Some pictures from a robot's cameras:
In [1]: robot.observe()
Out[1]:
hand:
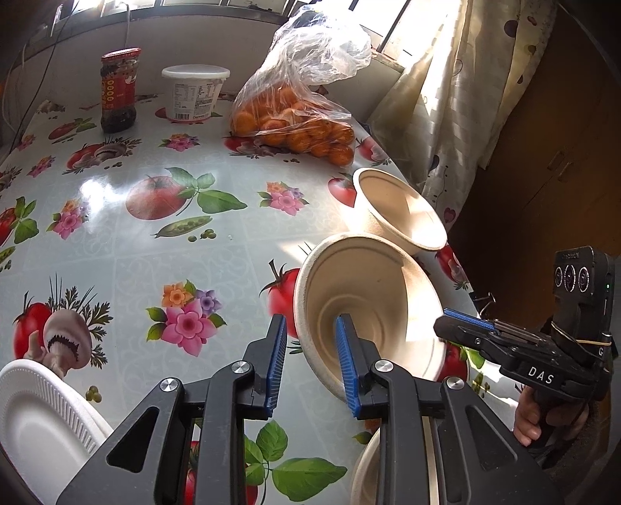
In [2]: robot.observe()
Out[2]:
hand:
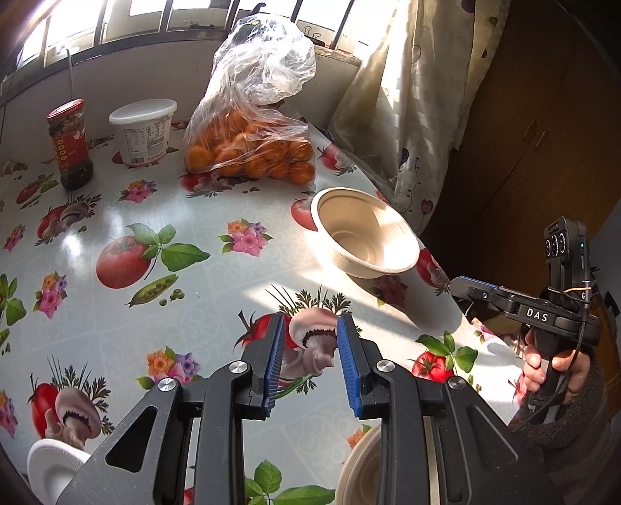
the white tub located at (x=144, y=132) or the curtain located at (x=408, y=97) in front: the white tub
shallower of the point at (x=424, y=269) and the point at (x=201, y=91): the point at (x=424, y=269)
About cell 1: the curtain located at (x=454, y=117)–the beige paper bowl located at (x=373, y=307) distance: 52 centimetres
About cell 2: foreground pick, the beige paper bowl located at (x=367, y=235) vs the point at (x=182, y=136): the beige paper bowl located at (x=367, y=235)
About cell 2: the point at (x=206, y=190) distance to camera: 29 centimetres
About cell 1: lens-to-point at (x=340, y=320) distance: 11 centimetres
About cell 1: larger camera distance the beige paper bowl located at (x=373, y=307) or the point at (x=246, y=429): the beige paper bowl located at (x=373, y=307)
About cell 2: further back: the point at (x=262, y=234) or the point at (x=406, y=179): the point at (x=406, y=179)
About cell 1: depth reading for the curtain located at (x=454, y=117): 41 centimetres
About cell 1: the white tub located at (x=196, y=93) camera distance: 27 centimetres
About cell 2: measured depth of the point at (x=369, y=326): 23 centimetres
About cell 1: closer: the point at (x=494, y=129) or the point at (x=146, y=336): the point at (x=146, y=336)
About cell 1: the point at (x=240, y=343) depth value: 16 centimetres
